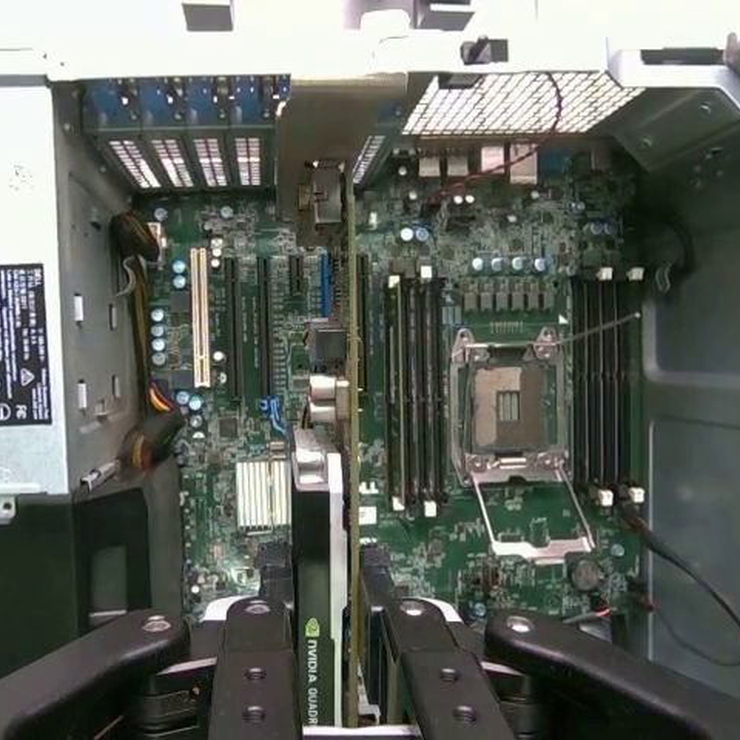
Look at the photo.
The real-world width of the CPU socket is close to 0.077 meters.
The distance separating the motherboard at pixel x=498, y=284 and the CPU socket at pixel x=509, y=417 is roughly 0.087 meters.
